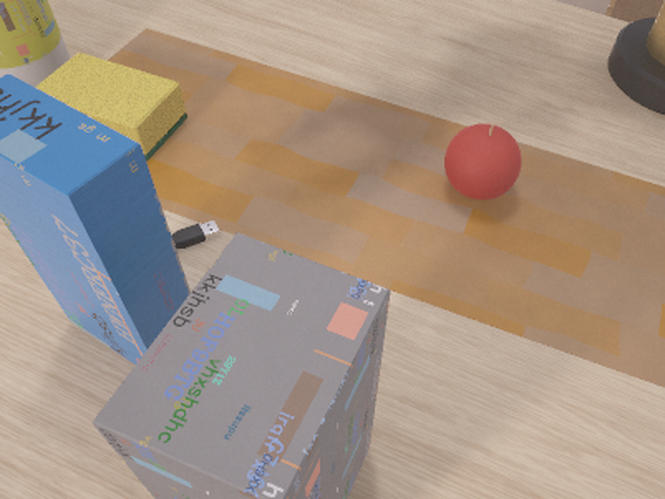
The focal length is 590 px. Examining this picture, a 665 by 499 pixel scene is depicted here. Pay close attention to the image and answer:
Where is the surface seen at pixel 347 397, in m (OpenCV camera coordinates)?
(0.006, 0.057, 0.228)

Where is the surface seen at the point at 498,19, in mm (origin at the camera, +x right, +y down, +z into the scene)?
(198, -273, 694)

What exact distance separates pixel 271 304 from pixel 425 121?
0.39m

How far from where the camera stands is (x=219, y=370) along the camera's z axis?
0.21 m

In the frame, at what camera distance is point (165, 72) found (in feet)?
2.02

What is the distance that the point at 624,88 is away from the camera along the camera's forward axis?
60.1 cm

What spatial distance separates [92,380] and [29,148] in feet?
0.60

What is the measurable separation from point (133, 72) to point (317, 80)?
172 millimetres

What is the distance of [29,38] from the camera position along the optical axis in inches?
21.38

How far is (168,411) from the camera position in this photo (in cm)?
20.5

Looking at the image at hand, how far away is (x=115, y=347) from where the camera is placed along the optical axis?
0.41 meters

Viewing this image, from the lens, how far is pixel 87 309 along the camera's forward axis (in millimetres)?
382

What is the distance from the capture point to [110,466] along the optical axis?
37.2 centimetres

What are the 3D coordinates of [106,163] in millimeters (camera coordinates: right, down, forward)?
(-98, -38, 275)

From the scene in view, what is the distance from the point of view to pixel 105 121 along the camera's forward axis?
0.52 m
